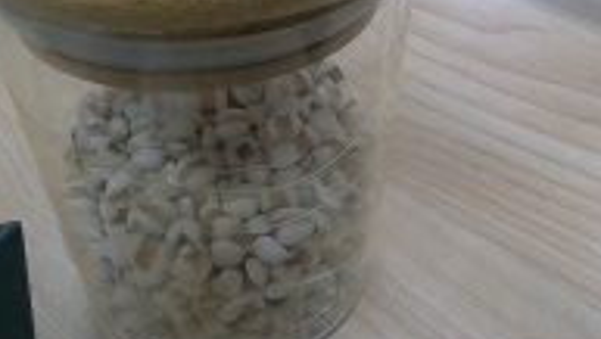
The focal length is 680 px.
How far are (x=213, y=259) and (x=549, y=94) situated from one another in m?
0.147

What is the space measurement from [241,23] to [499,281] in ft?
0.363

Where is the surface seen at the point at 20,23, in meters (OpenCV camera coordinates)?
(-0.037, -0.019, 0.089)

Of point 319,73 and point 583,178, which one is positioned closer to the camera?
point 319,73

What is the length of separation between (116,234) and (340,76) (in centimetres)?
5.0

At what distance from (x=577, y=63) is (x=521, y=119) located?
0.132 ft

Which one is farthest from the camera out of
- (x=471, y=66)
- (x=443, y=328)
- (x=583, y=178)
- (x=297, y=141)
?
(x=471, y=66)

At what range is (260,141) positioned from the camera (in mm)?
102

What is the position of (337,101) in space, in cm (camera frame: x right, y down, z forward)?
(0.6, -1.0, 10.4)

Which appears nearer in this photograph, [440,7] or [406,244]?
[406,244]

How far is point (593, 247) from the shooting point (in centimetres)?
17.4

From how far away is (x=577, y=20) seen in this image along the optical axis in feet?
0.849

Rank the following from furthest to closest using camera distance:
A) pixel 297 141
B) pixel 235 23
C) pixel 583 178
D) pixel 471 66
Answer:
pixel 471 66
pixel 583 178
pixel 297 141
pixel 235 23

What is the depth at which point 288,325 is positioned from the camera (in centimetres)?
13.9

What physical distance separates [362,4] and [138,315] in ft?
0.261

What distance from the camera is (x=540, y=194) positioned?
0.190 meters

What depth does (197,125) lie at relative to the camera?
98mm

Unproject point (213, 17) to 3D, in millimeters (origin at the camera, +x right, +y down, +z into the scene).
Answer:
(-10, -18, 81)

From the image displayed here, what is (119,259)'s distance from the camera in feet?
0.409

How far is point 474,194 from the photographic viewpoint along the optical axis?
0.190 meters

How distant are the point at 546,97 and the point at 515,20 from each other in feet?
0.160

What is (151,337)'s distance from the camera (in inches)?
5.56

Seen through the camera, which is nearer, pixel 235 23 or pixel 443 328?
pixel 235 23
